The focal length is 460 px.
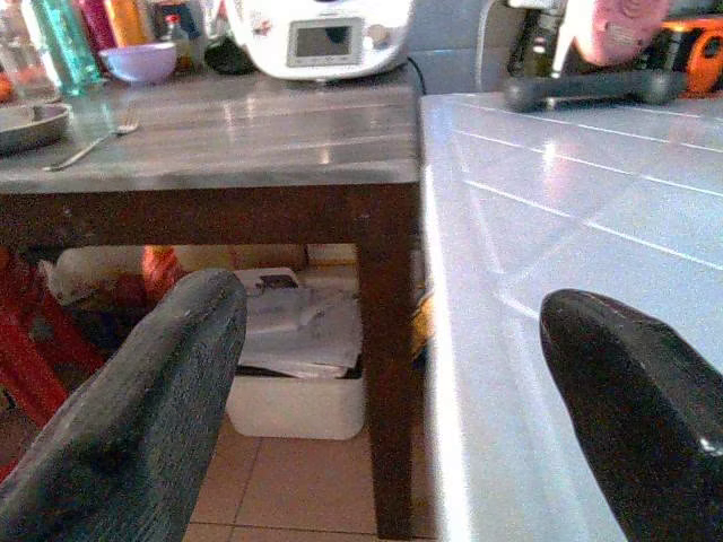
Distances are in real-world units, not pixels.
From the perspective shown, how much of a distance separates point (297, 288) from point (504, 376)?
0.85 m

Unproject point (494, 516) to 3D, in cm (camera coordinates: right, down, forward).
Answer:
(3.6, 7.0, 12.9)

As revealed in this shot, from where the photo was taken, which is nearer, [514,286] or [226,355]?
[226,355]

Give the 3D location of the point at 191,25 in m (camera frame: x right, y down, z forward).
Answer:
(-0.360, -0.505, 0.939)

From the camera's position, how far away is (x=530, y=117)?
20.58 inches

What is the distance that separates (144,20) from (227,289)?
3.504ft

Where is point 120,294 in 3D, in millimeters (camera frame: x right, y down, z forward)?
(-621, 61, 1153)

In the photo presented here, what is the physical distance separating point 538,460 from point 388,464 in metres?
0.60

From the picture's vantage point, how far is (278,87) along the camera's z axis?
0.76 m

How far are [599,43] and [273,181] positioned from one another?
447mm

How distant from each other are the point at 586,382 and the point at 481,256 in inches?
6.93

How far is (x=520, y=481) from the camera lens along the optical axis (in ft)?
0.45

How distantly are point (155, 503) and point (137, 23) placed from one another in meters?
1.10

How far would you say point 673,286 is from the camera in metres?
0.22

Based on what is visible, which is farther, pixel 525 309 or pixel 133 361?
pixel 525 309

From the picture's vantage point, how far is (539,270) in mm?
242

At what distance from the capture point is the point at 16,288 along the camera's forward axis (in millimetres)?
808

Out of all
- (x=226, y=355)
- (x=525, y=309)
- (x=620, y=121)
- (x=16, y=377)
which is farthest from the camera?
(x=16, y=377)

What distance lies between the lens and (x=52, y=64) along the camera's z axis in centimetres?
74.0

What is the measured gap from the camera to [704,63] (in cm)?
53.5

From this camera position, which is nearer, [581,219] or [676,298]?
[676,298]

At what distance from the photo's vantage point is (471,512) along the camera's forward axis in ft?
0.44

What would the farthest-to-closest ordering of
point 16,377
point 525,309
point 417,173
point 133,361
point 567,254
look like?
point 16,377
point 417,173
point 567,254
point 525,309
point 133,361
